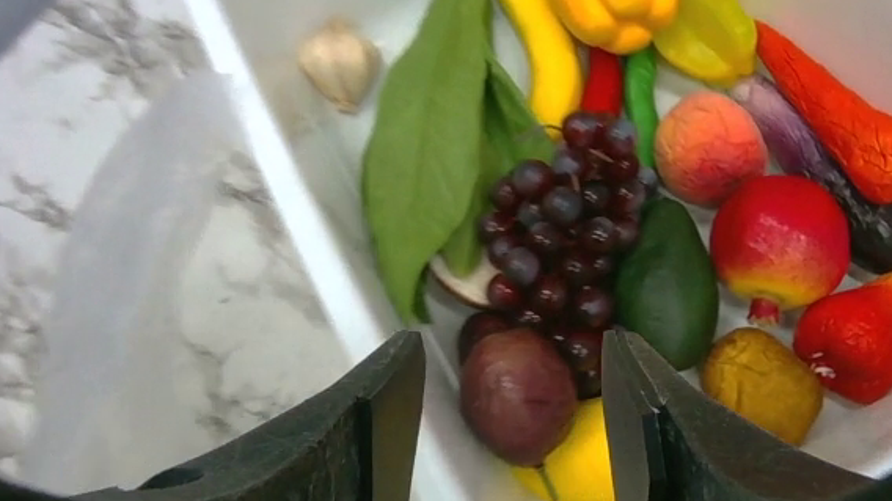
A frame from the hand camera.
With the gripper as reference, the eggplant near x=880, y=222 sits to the right.
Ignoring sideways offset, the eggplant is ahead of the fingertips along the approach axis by seventeen centimetres.
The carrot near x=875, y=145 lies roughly twenty-eight centimetres from the fingertips.
